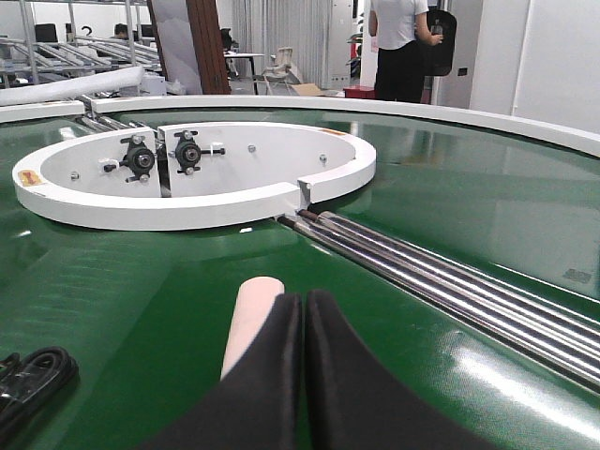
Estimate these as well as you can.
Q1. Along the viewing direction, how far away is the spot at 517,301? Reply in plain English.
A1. I'd say 47.0 cm.

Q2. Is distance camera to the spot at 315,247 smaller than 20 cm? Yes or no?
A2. No.

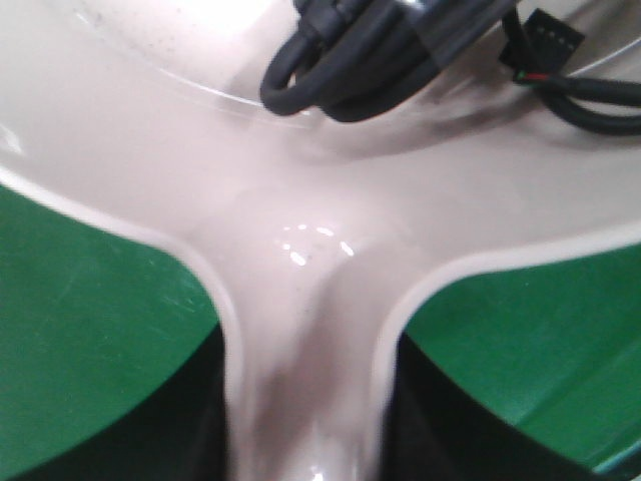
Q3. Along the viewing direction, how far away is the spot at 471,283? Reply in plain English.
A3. I'd say 17.7 cm.

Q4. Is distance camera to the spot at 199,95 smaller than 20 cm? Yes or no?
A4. Yes.

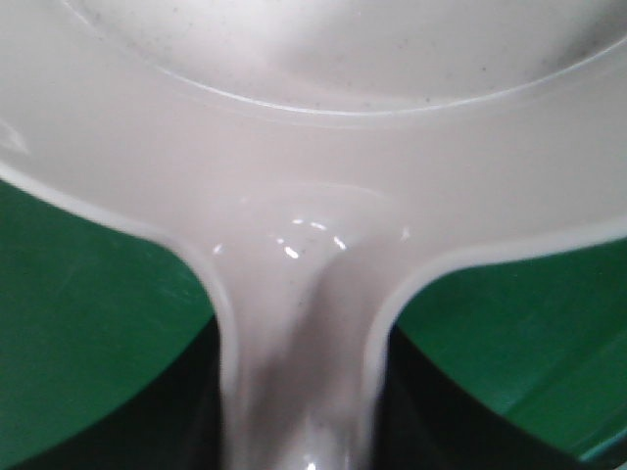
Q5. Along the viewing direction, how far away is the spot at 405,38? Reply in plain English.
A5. I'd say 11.7 cm.

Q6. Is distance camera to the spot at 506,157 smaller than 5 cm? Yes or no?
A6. No.

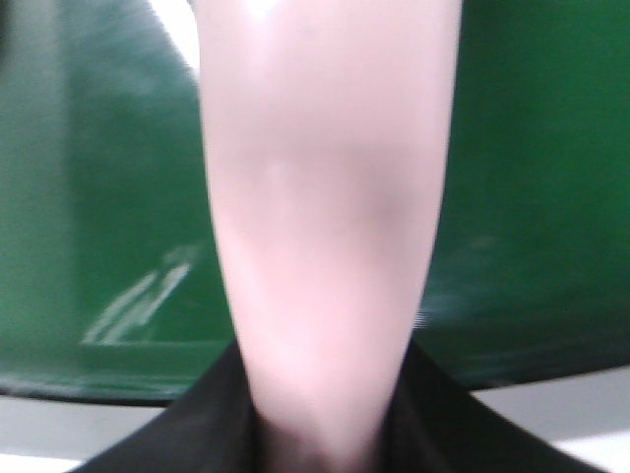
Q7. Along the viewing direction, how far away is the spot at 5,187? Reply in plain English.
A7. I'd say 20.6 cm.

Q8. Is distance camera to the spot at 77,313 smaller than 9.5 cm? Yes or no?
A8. No.

